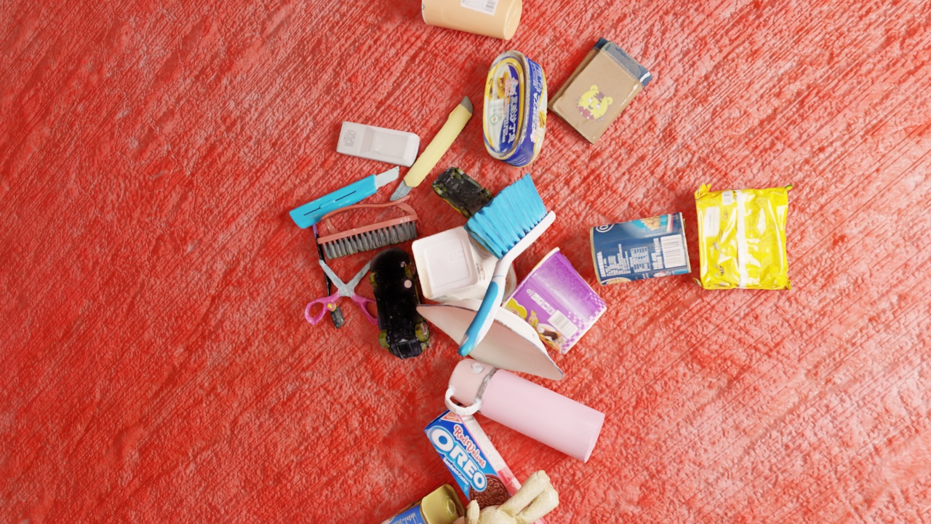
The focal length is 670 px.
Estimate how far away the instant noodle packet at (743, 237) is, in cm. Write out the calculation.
Edge pixels: (742, 189), (742, 288)
Actual span parallel to the image plane ≈ 11.7 cm
Span in the image = 288 - 189 = 99 px
Depth = focal length × actual span / span in the image = 670 × 11.7 / 99 = 79.2 cm
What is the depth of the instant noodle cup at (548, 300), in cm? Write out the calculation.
Edge pixels: (527, 274), (589, 329)
Actual span parallel to the image plane ≈ 10.4 cm
Span in the image = √((589 - 527)² + (329 - 274)²) = 83 px
Depth = focal length × actual span / span in the image = 670 × 10.4 / 83 = 84.0 cm
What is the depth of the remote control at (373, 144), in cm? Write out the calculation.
Edge pixels: (339, 135), (418, 151)
Actual span parallel to the image plane ≈ 11.7 cm
Span in the image = √((418 - 339)² + (151 - 135)²) = 81 px
Depth = focal length × actual span / span in the image = 670 × 11.7 / 81 = 96.8 cm
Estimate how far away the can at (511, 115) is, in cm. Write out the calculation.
Edge pixels: (519, 51), (510, 165)
Actual span parallel to the image plane ≈ 15.1 cm
Span in the image = √((519 - 510)² + (165 - 51)²) = 114 px
Depth = focal length × actual span / span in the image = 670 × 15.1 / 114 = 88.7 cm
